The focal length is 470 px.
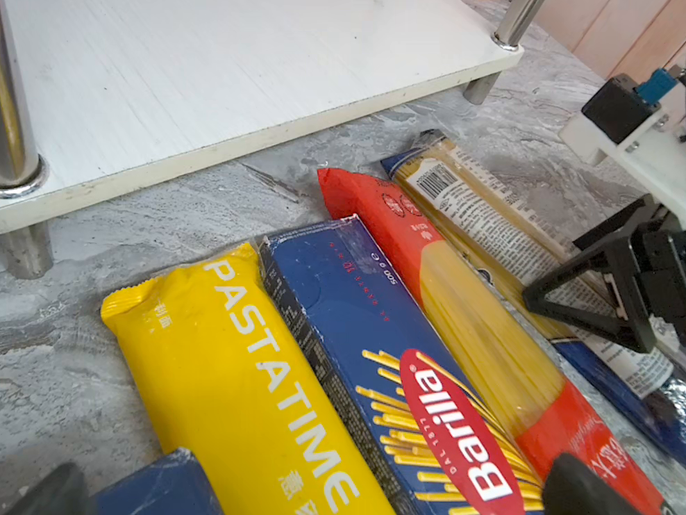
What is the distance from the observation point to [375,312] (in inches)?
10.17

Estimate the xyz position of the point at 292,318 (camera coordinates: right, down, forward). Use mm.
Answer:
(-29, 31, 259)

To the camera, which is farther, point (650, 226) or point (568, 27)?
point (568, 27)

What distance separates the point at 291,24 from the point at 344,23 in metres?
0.053

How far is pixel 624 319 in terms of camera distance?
29.8cm

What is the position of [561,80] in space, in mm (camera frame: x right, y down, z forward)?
(298, -230, 645)

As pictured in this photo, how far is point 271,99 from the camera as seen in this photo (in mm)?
296

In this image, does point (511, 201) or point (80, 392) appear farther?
point (511, 201)

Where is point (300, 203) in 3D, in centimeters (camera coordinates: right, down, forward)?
(-3.3, -3.8, 34.4)

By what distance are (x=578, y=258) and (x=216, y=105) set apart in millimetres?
240

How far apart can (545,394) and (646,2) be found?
67.8cm

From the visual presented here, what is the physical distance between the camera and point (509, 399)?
266mm

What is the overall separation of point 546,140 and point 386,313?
0.369 metres

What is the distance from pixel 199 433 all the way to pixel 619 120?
28.1cm

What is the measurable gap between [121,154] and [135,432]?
0.416ft

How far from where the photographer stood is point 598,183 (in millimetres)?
505

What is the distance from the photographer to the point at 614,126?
0.931 ft

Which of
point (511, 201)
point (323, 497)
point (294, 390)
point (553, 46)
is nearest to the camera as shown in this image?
point (323, 497)

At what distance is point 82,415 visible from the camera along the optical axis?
218 mm

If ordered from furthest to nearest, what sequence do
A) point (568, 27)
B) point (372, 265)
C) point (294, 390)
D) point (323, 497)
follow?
point (568, 27) > point (372, 265) > point (294, 390) > point (323, 497)

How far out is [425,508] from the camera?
0.217 m

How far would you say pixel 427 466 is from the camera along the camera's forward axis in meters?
0.225

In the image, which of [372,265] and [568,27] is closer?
[372,265]
